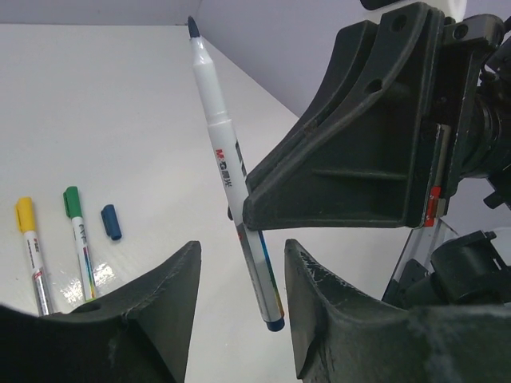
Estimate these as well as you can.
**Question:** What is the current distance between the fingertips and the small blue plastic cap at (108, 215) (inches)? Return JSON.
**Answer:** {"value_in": 9.6}

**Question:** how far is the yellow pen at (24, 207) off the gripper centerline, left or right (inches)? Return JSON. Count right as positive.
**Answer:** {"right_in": -8.8}

